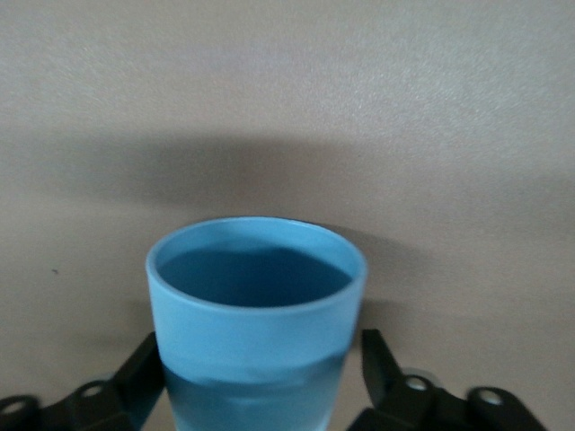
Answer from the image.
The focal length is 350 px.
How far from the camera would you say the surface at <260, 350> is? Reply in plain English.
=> The range from the camera to the surface at <260, 350> is 0.110 meters.
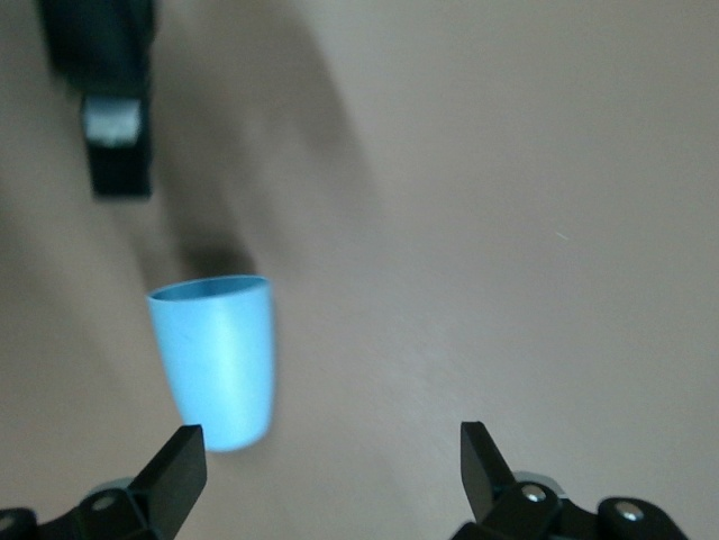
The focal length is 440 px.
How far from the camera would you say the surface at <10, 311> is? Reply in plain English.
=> The range from the camera to the surface at <10, 311> is 0.302 meters.
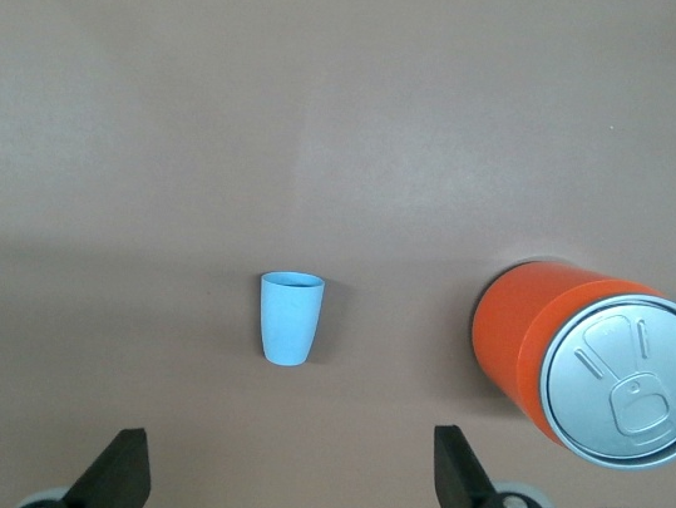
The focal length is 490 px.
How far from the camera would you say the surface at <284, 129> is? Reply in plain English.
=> The range from the camera to the surface at <284, 129> is 0.617 meters.
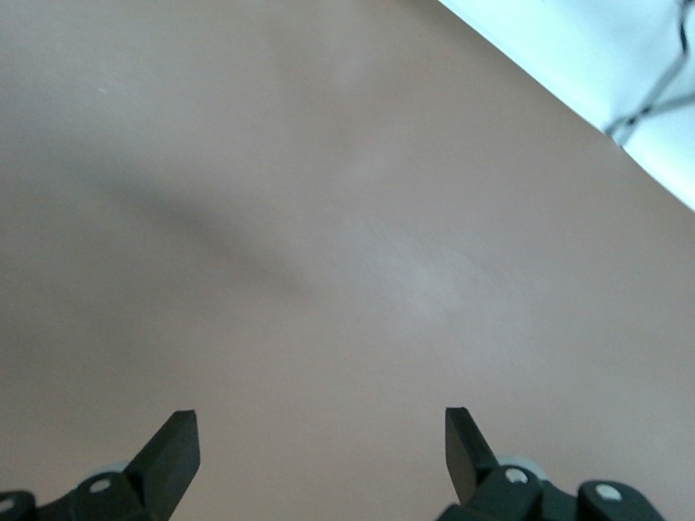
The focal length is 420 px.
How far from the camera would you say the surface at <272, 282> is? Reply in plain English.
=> The range from the camera to the surface at <272, 282> is 0.466 meters.
